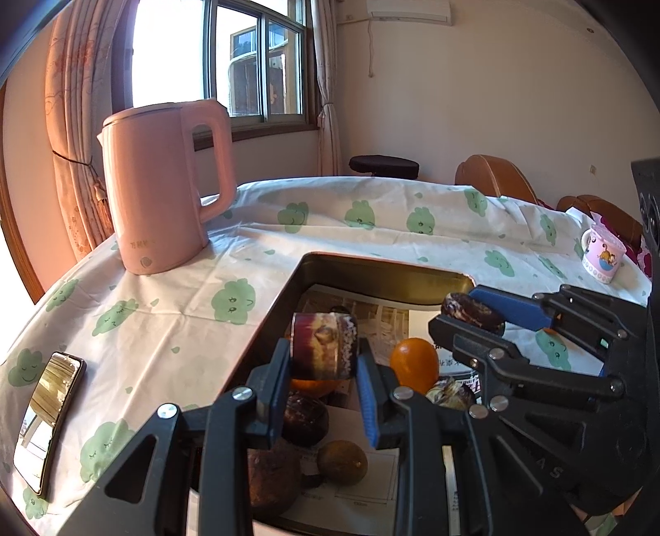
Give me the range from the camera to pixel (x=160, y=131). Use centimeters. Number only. 20.7
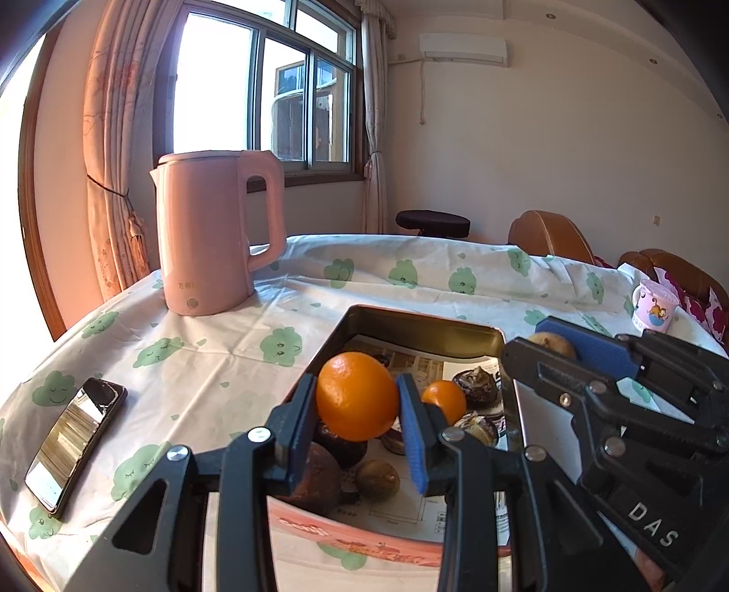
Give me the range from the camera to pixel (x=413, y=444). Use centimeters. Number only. 7.9
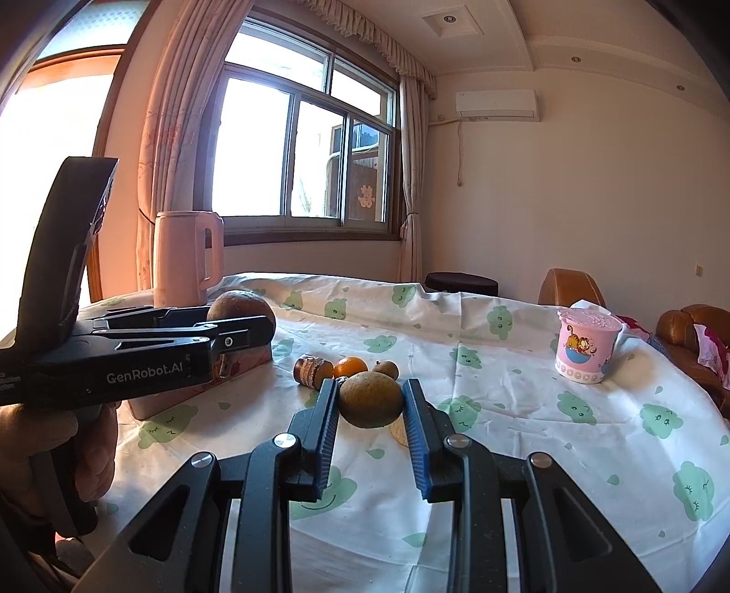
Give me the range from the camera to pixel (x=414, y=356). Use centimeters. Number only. 36.2
